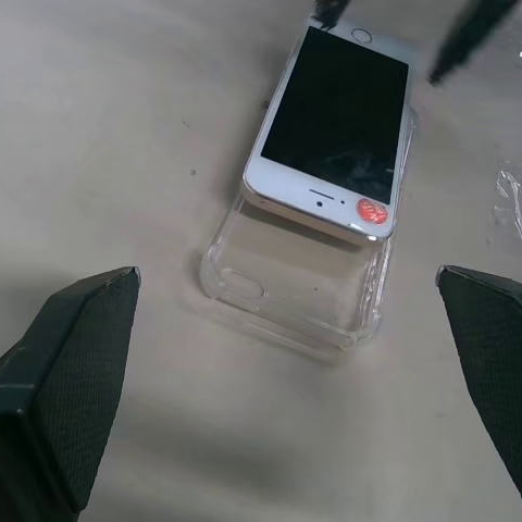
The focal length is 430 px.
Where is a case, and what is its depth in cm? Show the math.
Location: (294, 285)
Endpoints: (203, 255), (380, 306)
Size in pixels = √((380 − 203)² + (306 − 255)²) = 184 px
Real size ≈ 6.1 cm
Distance = focal length × real size ÷ size in pixels = 430 × 6.1 ÷ 184 = 14.3 cm
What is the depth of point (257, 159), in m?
0.15
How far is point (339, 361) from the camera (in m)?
0.13
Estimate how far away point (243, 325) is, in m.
0.13
